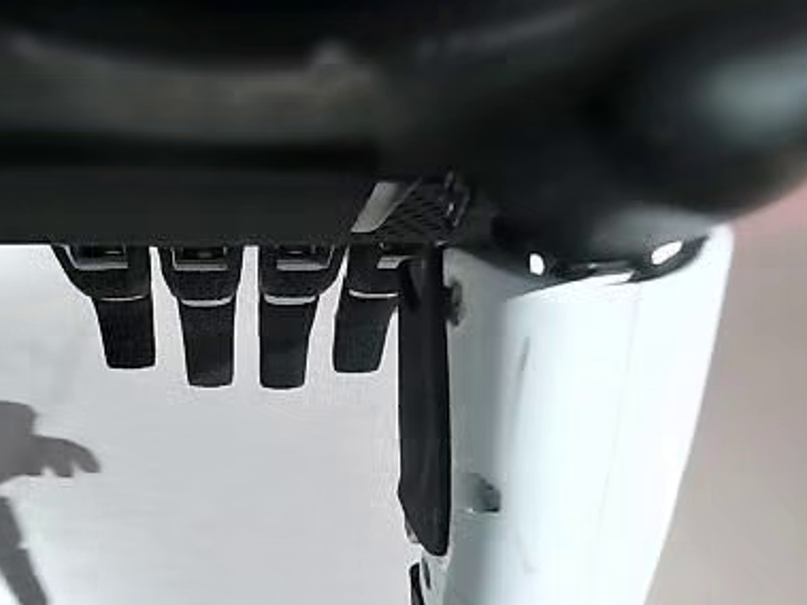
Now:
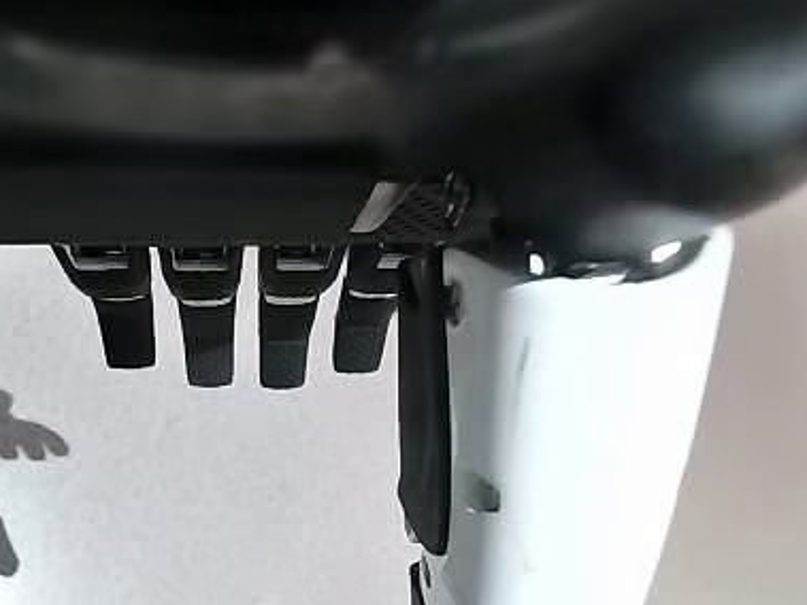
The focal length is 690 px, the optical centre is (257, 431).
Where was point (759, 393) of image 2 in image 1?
out of view
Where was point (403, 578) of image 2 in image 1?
out of view
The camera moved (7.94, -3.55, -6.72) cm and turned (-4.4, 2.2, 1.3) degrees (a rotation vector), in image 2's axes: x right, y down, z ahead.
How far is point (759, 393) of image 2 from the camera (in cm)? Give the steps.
Same point in image 1: out of view, so can't triangulate
Depth ≈ 119.0 cm
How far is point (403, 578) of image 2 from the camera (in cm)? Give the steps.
Same point in image 1: out of view, so can't triangulate
Depth ≈ 80.0 cm
